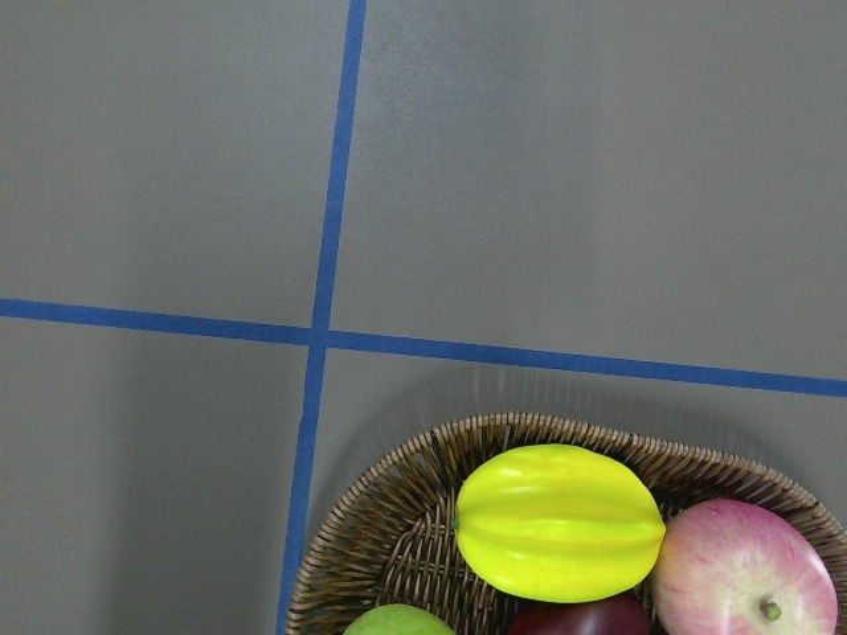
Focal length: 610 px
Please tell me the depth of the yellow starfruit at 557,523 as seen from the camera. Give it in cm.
That's 29 cm.
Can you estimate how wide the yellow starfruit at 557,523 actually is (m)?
Maybe 0.10 m.
